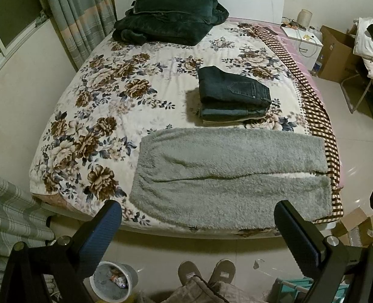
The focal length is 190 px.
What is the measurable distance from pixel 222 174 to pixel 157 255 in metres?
0.734

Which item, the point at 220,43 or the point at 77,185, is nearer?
the point at 77,185

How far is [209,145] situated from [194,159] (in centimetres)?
9.5

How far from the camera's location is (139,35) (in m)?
1.187

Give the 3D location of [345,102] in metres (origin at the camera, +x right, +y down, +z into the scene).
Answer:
(1.910, -0.581, 1.572)

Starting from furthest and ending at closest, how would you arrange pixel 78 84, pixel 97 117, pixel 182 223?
pixel 78 84 > pixel 97 117 > pixel 182 223

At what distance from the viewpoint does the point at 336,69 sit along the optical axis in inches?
61.87

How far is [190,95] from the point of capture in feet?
3.054

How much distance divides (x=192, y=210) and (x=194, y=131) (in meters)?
0.347

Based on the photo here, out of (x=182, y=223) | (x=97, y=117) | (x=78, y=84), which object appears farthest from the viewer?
(x=78, y=84)

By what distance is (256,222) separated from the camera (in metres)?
0.687

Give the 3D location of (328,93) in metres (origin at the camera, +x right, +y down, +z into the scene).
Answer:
(1.672, -0.692, 1.649)

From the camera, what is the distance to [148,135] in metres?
0.838

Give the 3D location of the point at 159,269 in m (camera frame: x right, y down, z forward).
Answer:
(-0.182, 0.754, 1.009)

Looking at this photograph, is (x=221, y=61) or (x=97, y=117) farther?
(x=221, y=61)

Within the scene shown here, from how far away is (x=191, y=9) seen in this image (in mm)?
1265

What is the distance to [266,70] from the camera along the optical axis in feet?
3.528

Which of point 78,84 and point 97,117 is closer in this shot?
point 97,117

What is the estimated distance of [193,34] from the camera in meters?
1.190

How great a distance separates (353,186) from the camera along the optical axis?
113.2 cm

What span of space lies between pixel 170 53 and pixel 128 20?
0.545 meters

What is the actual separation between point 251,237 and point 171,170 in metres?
0.480

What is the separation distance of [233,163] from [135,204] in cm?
44.3
